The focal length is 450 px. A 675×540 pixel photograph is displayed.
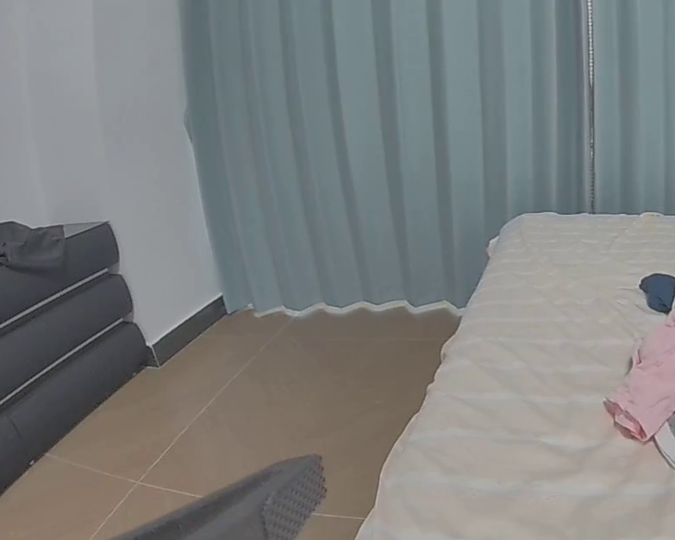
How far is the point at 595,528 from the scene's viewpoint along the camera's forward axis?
1.047ft

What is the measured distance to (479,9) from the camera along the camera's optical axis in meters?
1.339

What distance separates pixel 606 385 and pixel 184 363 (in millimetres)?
1589

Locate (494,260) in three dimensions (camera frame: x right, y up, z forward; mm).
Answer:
(370, 20, 1031)

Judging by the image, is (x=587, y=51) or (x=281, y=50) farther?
(x=281, y=50)

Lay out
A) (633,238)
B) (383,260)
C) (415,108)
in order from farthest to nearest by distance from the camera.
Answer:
(383,260) → (415,108) → (633,238)

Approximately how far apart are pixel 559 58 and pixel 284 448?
146.5 cm

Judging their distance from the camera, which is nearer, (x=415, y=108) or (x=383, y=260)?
(x=415, y=108)

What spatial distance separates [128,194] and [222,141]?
0.432m

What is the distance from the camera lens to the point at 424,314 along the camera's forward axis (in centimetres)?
179.6

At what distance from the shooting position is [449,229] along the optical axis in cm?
166.4

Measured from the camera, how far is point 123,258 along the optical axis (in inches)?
66.60

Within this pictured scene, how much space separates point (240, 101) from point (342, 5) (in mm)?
552

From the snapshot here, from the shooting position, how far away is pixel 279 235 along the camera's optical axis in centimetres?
195.2

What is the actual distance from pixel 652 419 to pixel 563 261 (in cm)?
60.4

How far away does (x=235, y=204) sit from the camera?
1961mm

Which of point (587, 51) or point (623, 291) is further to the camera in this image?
point (587, 51)

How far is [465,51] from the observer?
140.9 centimetres

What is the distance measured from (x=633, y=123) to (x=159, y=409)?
1.853 m

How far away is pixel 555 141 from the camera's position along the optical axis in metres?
1.355

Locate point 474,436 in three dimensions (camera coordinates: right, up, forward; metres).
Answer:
(0.148, -0.196, 0.491)

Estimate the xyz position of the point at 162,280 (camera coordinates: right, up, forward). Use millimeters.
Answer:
(-693, -46, 1844)

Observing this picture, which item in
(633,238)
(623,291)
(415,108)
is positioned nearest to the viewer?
(623,291)
